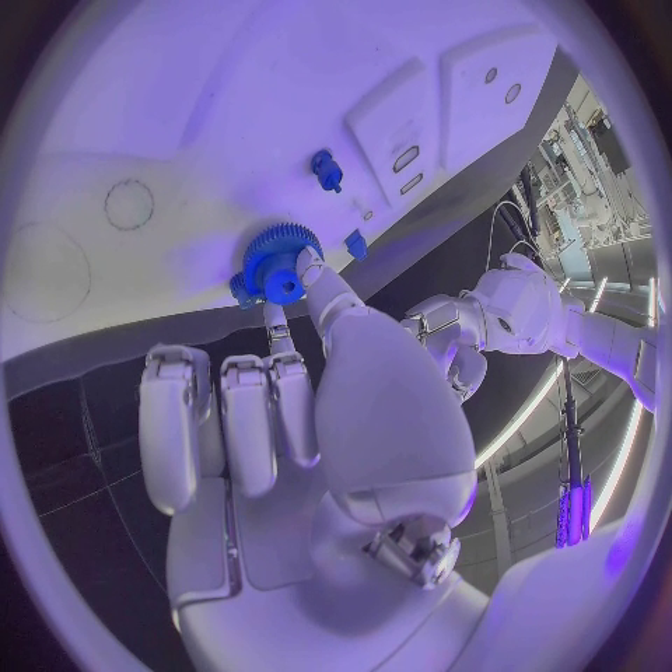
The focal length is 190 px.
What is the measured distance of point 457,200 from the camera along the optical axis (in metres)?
0.254

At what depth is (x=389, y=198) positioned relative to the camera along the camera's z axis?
15.1cm

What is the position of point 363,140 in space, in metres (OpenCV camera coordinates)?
(0.020, -0.089, 0.085)

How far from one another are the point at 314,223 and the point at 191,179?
0.333 feet

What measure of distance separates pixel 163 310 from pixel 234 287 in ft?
0.205

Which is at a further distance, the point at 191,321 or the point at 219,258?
the point at 191,321

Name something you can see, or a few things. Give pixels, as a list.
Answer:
- blue gear (280,262)

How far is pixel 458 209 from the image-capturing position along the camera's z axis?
0.299 meters

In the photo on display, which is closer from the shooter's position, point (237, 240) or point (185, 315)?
point (237, 240)

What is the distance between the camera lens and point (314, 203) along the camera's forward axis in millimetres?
125

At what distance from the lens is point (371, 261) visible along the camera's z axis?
0.319 meters

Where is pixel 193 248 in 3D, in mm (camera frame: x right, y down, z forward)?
(-82, -43, 93)

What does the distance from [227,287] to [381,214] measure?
0.557 ft

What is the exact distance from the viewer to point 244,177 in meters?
0.077

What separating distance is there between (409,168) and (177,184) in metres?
0.158

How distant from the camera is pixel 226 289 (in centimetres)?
15.2

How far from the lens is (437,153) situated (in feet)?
0.385

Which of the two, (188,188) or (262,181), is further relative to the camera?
(262,181)
